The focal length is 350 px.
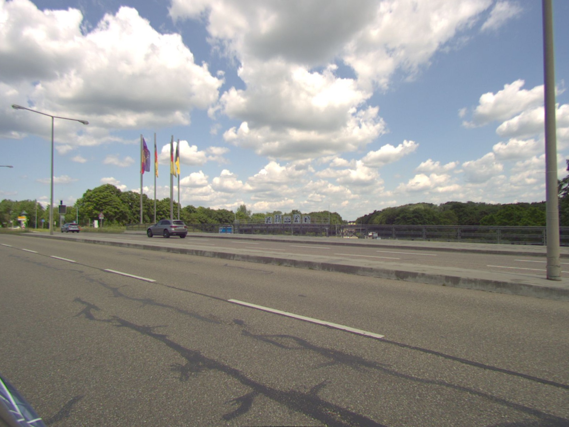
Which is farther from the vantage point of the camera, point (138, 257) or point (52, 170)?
point (52, 170)

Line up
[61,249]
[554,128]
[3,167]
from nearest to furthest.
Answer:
1. [554,128]
2. [61,249]
3. [3,167]

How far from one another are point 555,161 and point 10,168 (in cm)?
7038

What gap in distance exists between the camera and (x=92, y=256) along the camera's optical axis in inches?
571

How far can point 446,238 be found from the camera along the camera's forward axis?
75.6 ft

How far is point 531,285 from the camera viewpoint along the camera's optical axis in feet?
20.2

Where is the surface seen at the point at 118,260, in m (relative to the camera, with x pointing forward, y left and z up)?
(12.84, 5.99, -1.64)

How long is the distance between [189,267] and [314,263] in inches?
147

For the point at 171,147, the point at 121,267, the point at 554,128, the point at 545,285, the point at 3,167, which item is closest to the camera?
the point at 545,285

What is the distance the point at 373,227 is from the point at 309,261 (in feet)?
59.5

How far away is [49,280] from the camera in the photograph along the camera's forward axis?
8.97 meters

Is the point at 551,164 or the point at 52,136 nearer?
the point at 551,164

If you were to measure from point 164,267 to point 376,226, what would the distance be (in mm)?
19107

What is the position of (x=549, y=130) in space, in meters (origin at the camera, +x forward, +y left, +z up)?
(6.48, -4.89, 1.48)

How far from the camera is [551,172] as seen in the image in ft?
21.3

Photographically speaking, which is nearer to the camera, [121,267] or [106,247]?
[121,267]

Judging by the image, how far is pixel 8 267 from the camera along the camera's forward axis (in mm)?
11427

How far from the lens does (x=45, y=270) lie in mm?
10500

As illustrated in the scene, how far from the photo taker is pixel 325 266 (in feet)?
30.4

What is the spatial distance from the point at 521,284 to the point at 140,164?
77.8m

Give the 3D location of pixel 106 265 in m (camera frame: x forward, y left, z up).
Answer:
(11.24, 5.62, -1.61)

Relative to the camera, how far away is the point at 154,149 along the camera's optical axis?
74089mm

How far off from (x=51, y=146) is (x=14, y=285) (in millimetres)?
27433
